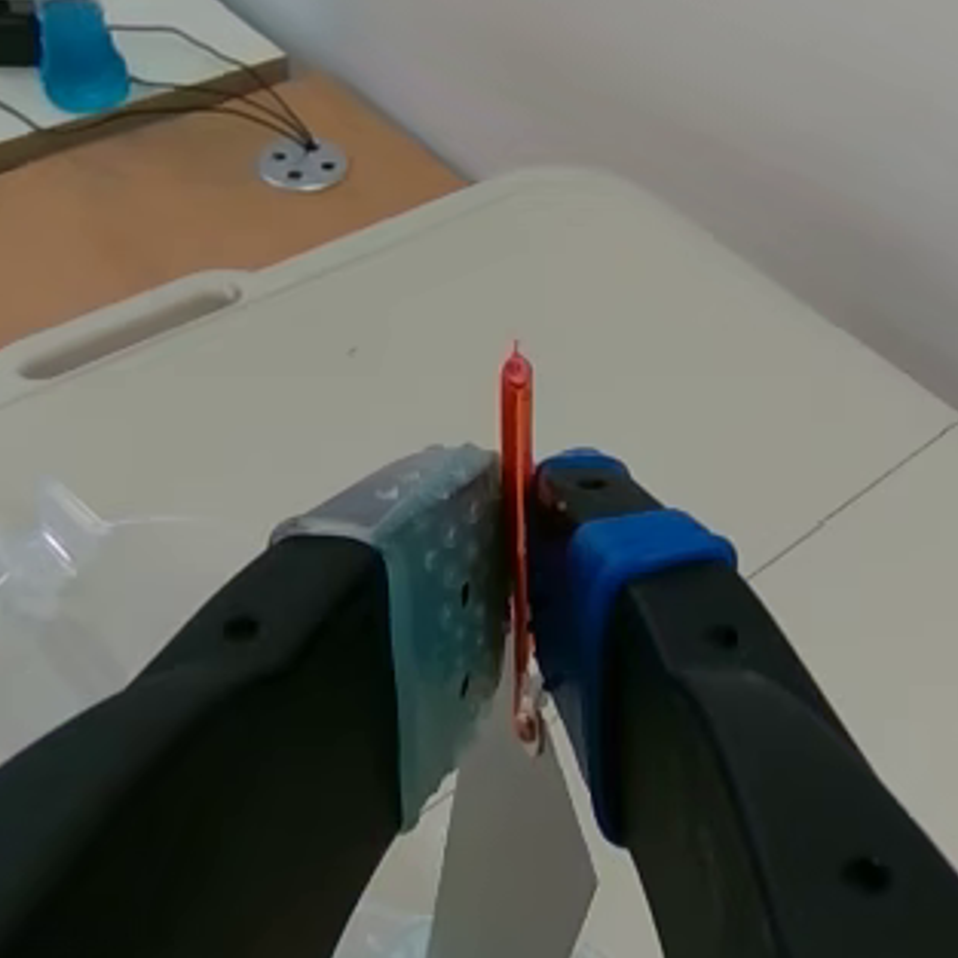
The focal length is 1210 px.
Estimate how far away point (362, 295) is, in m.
0.572
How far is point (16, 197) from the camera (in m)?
0.927
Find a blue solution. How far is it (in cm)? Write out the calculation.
Pixel: (81, 68)
Edges: (41, 63), (112, 45)
Apparent span = √((112 - 41)² + (63 - 45)²) = 73 px
Physical span ≈ 5.9 cm
Distance from the camera = focal length × physical span / apparent span = 1210 × 5.9 / 73 = 97.8 cm
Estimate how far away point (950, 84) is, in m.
0.657
